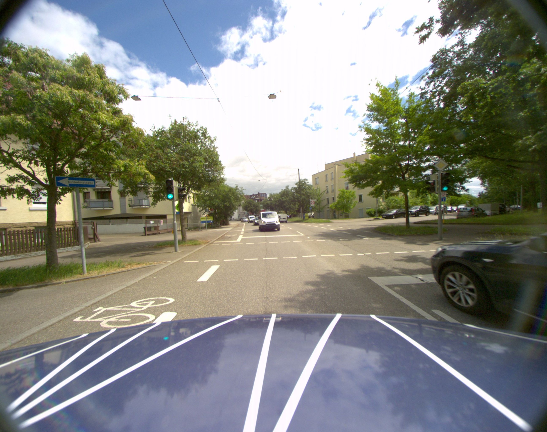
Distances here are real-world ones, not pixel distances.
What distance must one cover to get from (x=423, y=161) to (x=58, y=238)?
25.5 m

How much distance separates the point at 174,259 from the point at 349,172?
1352cm

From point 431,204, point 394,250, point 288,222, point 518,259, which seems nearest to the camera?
point 518,259

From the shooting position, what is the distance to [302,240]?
12.3 meters

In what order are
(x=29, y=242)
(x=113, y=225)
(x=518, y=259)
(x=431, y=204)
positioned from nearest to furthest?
(x=518, y=259), (x=29, y=242), (x=113, y=225), (x=431, y=204)

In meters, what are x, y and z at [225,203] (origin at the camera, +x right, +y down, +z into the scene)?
(-7.86, -2.29, 30.81)

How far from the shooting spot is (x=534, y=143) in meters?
5.55

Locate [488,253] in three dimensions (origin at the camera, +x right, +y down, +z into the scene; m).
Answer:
(7.57, 1.25, 6.79)

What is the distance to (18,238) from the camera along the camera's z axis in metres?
10.7

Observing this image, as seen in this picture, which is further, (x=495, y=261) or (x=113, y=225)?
(x=113, y=225)

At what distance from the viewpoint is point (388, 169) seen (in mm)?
15529

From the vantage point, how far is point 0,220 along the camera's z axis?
10.1 meters

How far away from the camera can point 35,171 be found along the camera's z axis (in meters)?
5.68

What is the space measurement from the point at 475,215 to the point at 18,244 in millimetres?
37722

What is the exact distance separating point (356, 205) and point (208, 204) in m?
30.6

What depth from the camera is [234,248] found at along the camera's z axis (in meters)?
10.3

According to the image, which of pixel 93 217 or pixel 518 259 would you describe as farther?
pixel 93 217

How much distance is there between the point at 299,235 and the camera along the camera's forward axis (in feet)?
50.7

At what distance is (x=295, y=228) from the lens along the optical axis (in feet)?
75.3

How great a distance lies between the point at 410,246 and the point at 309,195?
29.4m

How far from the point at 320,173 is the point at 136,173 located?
4767 cm

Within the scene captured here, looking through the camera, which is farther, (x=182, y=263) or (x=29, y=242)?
(x=29, y=242)

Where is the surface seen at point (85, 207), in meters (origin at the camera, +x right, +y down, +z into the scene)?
(-23.41, -1.32, 23.82)
